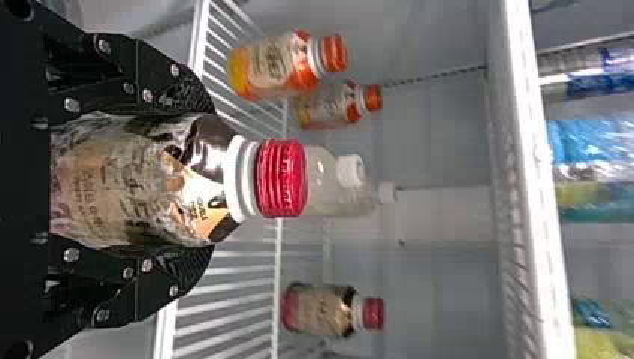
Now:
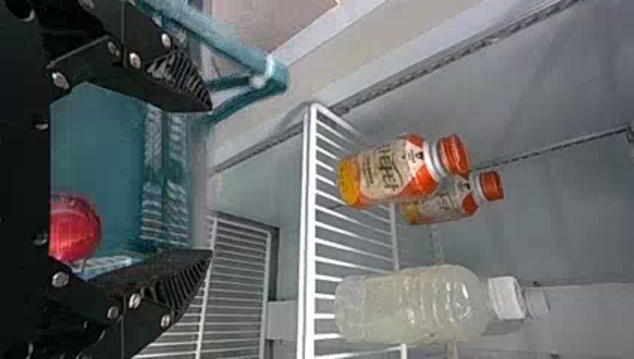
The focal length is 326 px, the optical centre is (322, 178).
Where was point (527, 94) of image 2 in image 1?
[411, 15]
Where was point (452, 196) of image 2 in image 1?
[338, 103]
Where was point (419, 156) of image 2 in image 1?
[302, 49]
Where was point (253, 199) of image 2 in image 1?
hidden
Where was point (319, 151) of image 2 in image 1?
[210, 34]
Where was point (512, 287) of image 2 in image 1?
[354, 162]
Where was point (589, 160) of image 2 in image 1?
[457, 90]
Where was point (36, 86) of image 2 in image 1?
on the gripper
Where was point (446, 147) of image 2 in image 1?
[326, 43]
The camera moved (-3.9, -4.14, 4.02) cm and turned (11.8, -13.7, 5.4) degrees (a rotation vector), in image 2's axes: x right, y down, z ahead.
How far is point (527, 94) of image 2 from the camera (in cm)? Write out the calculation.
Match in image 1: (411, 15)
Lens distortion: small
Corrected for the turn = (411, 15) rotated by (-11.8, 13.7, -5.4) degrees = (477, 71)
Disparity in x = 477 - 527 = -50 px
Pixels from centre = 477 - 322 = 155 px
Depth = (focal length · move right - pixels from centre · move ahead) / disparity = (326 · (-3.9) - 155 · 4.02) / (-50) = (-1271.4 - 623.1) / (-50) = -1894.5 / (-50) = 37.9 cm
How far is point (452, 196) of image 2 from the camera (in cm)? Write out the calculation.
Match in image 1: (338, 103)
Lens distortion: small
Corrected for the turn = (338, 103) rotated by (-11.8, 13.7, -5.4) degrees = (413, 165)
Disparity in x = 413 - 452 = -39 px
Pixels from centre = 413 - 322 = 91 px
Depth = (focal length · move right - pixels from centre · move ahead) / disparity = (326 · (-3.9) - 91 · 4.02) / (-39) = (-1271.4 - 365.82) / (-39) = -1637.22 / (-39) = 42.0 cm
